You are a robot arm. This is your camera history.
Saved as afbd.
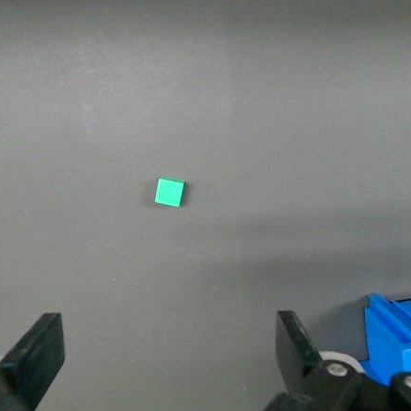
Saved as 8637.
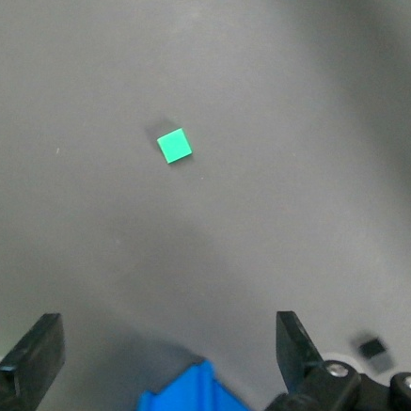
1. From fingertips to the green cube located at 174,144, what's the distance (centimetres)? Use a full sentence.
The green cube located at 174,144 lies roughly 35.5 centimeters from the fingertips.
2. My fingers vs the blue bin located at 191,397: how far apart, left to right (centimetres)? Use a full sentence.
Taken left-right from the claw, the blue bin located at 191,397 is located 0.6 centimeters right.
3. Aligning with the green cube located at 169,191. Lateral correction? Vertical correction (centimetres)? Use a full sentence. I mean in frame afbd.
To center the green cube located at 169,191 on the tool axis, the gripper moves 2.6 centimeters left and 4.1 centimeters up.
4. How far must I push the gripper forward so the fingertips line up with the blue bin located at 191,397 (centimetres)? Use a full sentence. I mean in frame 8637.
The approach depth from the fingertips to the blue bin located at 191,397 is about 34.9 centimeters.
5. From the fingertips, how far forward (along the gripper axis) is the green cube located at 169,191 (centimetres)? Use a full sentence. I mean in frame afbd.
The along-axis distance from the fingertips to the green cube located at 169,191 works out to 36.8 centimeters.
